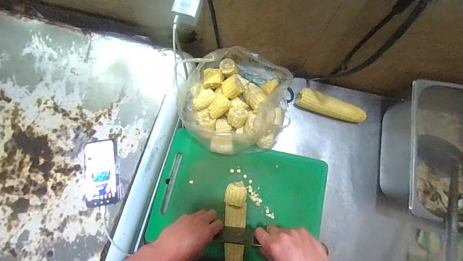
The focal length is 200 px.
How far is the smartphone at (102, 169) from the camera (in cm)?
50.6
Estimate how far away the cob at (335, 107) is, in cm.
59.8
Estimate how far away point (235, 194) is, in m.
0.51
